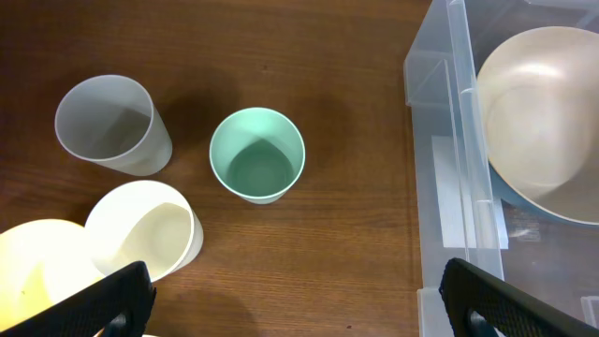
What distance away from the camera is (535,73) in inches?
13.57

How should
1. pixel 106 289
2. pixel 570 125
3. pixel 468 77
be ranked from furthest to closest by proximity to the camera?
pixel 570 125 > pixel 468 77 > pixel 106 289

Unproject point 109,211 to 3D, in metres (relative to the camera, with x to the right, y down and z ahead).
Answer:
(-0.150, 0.033, 0.237)

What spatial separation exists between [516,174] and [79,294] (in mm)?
393

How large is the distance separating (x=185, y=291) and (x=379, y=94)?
0.30m

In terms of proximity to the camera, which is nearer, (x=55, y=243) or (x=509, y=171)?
(x=55, y=243)

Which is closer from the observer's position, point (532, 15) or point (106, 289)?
point (106, 289)

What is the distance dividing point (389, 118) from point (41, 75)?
1.331ft

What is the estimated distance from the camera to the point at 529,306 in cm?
6.4

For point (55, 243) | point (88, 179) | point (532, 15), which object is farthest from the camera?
point (532, 15)

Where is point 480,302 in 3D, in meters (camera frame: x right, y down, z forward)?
(0.046, 0.034, 0.077)

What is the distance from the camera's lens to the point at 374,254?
1.016 ft

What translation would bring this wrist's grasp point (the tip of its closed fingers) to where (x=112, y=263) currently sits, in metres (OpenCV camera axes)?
(-0.150, 0.042, 0.148)

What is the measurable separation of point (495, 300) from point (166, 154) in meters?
0.30

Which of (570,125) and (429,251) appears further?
(570,125)

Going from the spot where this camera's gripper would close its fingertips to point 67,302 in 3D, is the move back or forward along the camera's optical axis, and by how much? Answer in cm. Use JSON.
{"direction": "back", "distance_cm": 2.9}

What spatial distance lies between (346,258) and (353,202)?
0.192 ft

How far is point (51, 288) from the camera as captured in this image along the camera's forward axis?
0.28 meters

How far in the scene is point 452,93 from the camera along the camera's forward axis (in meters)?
0.24

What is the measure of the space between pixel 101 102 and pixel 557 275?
1.588ft

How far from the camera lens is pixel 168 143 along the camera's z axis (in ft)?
1.00

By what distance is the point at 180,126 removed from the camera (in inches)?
13.30

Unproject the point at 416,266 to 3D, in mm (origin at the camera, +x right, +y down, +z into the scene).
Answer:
(119, 99, 309)

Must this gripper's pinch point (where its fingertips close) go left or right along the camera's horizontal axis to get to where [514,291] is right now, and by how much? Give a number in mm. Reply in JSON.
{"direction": "right", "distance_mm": 51}

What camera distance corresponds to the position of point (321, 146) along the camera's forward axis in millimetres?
341

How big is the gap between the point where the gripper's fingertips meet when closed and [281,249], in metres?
0.22

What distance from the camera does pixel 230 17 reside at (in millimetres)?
387
